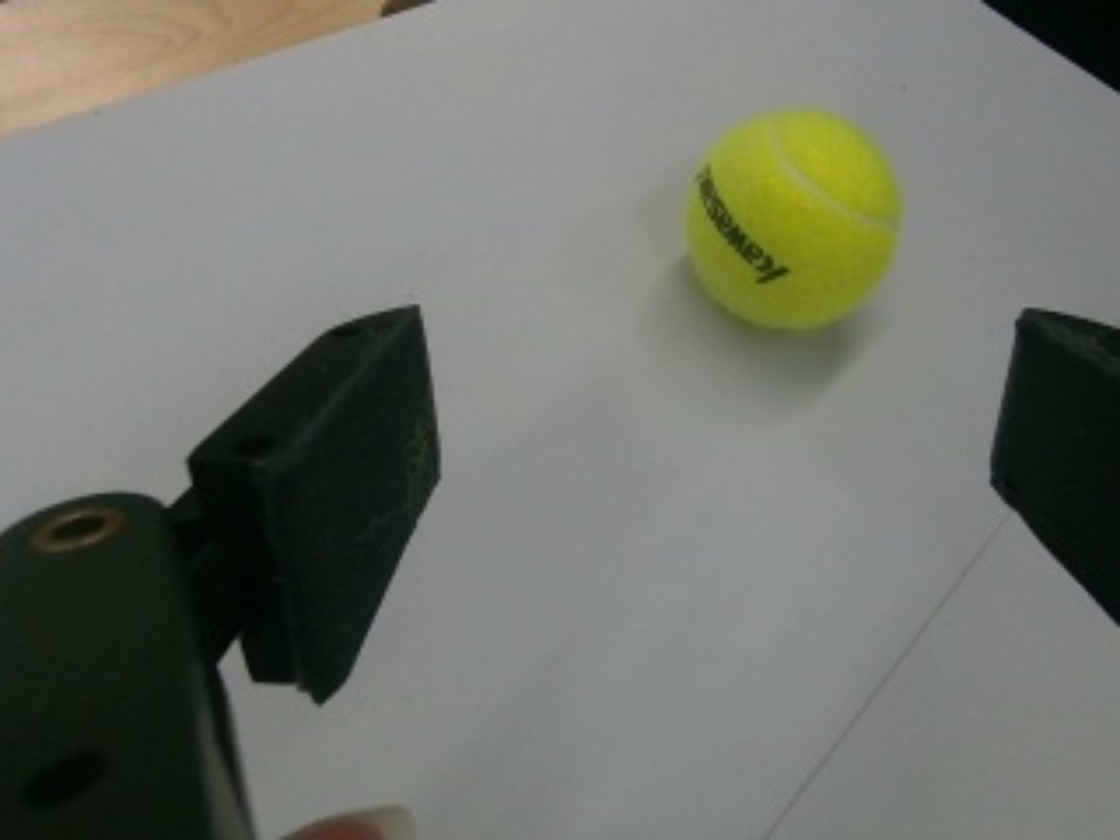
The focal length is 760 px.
Along the camera's viewing axis, the ball is twenty-one centimetres out.
A grasp on the ball requires a jaw opening of about six centimetres.
